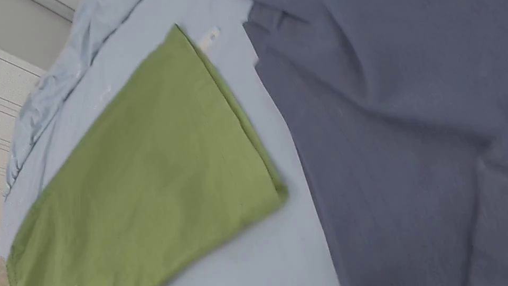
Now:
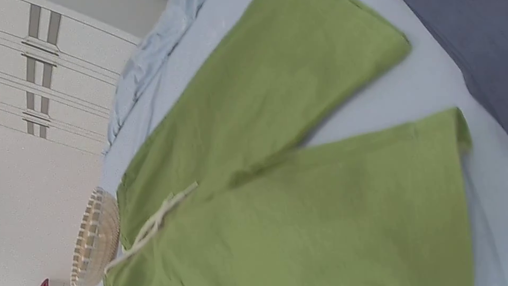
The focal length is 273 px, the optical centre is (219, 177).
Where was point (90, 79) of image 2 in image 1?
out of view
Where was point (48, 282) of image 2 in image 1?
out of view
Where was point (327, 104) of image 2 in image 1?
[189, 253]
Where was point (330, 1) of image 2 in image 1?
[208, 101]
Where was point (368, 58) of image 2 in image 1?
[235, 206]
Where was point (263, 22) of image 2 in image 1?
[142, 104]
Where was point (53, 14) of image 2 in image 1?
out of view
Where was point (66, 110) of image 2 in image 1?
out of view
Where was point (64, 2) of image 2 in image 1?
out of view
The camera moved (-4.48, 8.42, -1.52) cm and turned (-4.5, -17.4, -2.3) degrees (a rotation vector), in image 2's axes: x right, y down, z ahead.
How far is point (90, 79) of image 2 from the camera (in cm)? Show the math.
In image 1: out of view, so can't triangulate
Estimated depth ≈ 161.1 cm
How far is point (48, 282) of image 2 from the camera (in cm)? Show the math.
In image 1: out of view, so can't triangulate
Estimated depth ≈ 275.5 cm
